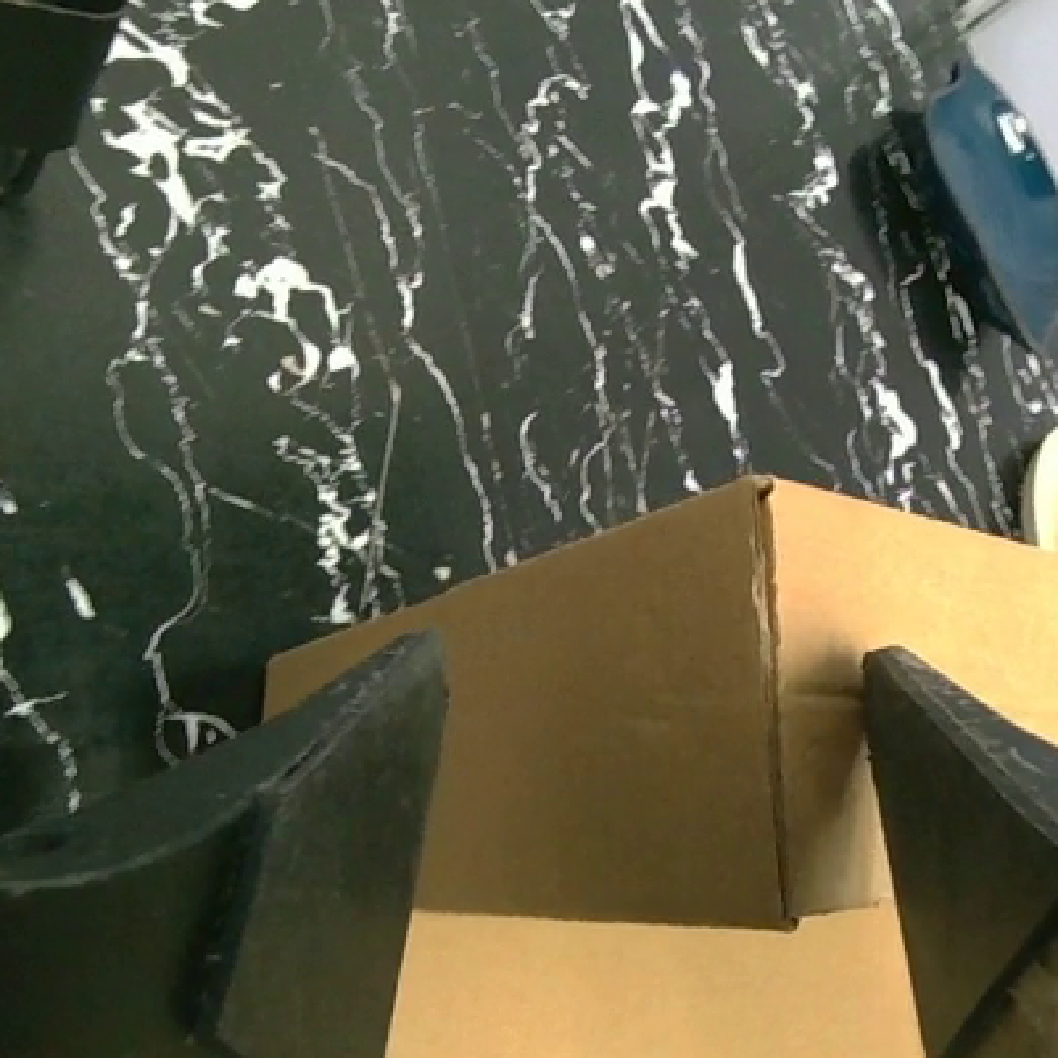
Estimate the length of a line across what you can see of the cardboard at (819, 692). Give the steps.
True size ≈ 5.8 cm
Edges: (790, 484), (849, 907)
Size in the image = √((849 - 790)² + (907 - 484)²) = 427 px
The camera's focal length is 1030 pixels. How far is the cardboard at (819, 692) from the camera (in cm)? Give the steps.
Distance = focal length × true size / size in the image = 1030 × 5.8 / 427 = 14.0 cm
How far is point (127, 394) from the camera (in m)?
0.273
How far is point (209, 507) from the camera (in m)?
0.277
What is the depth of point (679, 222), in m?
0.457
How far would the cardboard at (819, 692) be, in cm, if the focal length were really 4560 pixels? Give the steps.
Distance = focal length × true size / size in the image = 4560 × 5.8 / 427 = 61.9 cm
